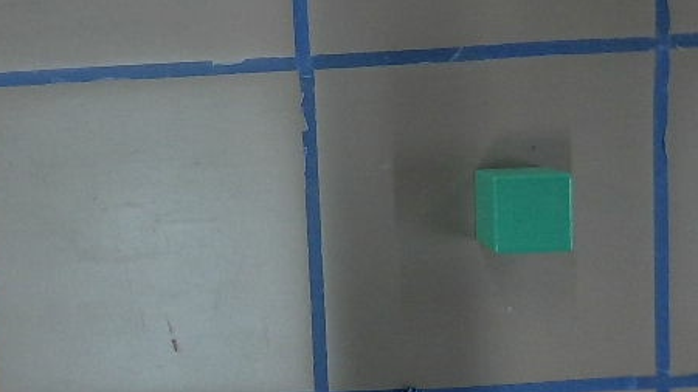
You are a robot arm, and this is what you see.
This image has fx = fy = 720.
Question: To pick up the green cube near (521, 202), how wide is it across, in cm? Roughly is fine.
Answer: 6

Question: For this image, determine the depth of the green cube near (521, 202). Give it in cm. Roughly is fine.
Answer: 45

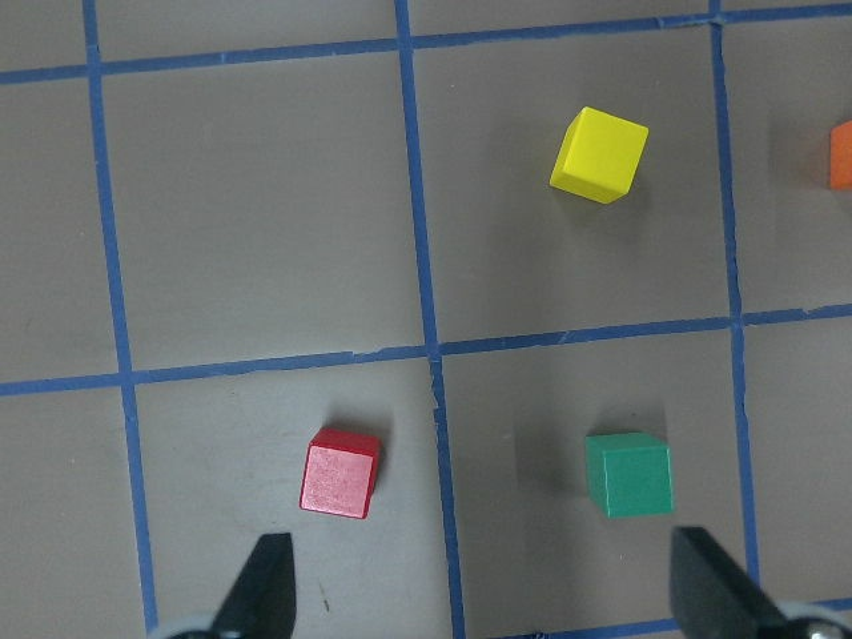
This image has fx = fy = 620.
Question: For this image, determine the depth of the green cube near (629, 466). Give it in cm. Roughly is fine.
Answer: 44

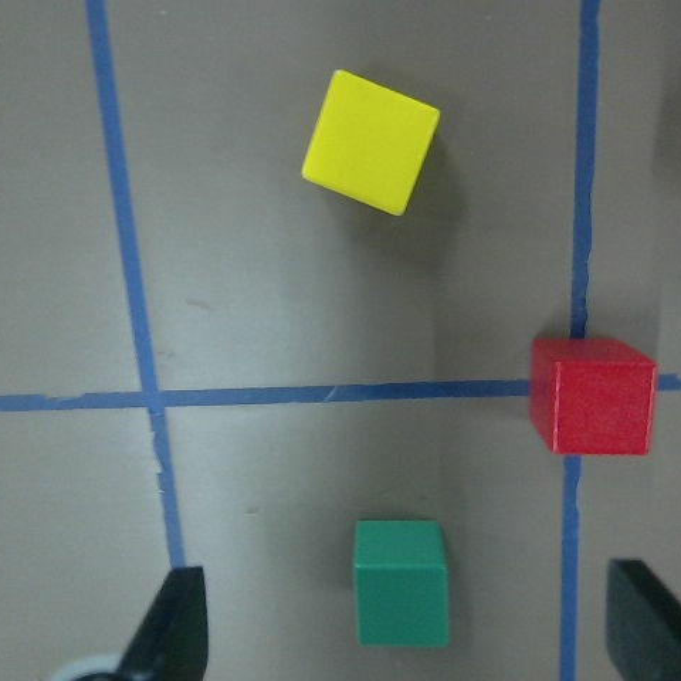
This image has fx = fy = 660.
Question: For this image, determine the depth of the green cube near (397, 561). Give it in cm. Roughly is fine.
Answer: 35

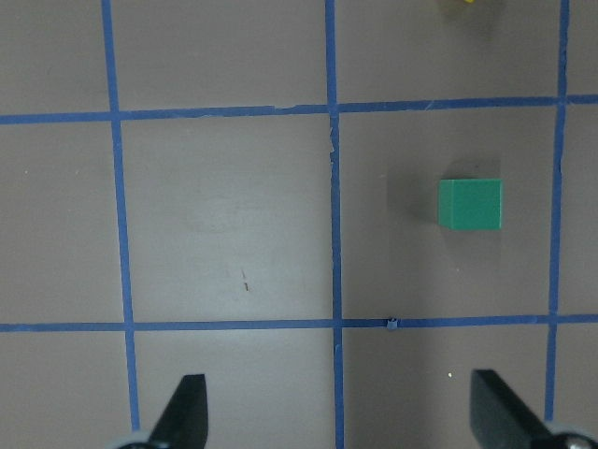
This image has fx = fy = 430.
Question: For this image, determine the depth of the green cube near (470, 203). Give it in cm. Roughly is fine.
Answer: 42

